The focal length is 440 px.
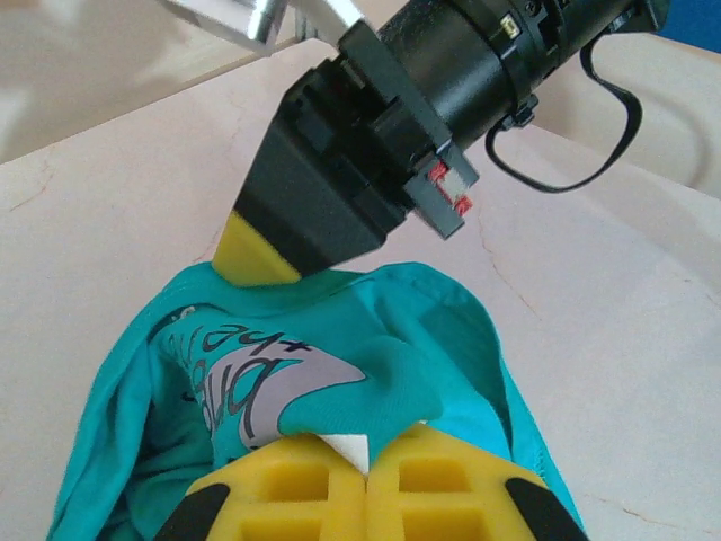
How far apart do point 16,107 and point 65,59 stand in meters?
0.068

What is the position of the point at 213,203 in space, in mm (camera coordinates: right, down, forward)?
(-138, -62, 413)

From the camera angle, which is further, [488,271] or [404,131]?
[488,271]

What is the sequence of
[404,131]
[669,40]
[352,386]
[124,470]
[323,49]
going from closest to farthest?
1. [352,386]
2. [404,131]
3. [124,470]
4. [669,40]
5. [323,49]

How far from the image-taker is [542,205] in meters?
0.471

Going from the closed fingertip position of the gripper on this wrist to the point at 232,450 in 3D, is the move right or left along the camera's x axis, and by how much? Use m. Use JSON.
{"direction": "left", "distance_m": 0.028}

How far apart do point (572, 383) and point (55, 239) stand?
1.387ft

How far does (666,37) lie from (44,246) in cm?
67.8

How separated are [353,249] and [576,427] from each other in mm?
235

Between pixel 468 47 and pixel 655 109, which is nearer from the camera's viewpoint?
pixel 468 47

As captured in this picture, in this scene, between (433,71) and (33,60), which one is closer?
(433,71)

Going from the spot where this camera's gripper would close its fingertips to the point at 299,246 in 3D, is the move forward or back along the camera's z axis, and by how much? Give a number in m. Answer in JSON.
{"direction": "forward", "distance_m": 0.067}

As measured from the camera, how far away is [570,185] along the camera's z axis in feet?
1.655

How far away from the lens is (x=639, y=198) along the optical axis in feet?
1.646

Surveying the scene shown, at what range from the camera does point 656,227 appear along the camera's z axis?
470 millimetres

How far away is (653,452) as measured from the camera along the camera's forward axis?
0.969 feet

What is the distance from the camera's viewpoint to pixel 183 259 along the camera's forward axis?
36.2 cm

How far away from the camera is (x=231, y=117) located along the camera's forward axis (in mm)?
517

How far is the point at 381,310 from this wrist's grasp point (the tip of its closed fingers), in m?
0.098

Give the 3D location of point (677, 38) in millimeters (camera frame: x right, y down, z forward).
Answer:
(363, -265, 504)

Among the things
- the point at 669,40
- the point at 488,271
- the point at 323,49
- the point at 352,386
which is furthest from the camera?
the point at 323,49

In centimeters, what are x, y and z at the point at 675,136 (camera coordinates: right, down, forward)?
(40.1, -16.9, 55.9)

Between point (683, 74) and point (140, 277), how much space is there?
628mm

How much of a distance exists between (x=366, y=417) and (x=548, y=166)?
52.4 centimetres

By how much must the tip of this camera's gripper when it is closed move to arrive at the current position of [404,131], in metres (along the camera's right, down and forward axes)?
(0.011, -0.075, 0.036)

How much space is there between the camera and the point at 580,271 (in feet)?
1.345

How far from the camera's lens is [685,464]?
29.2cm
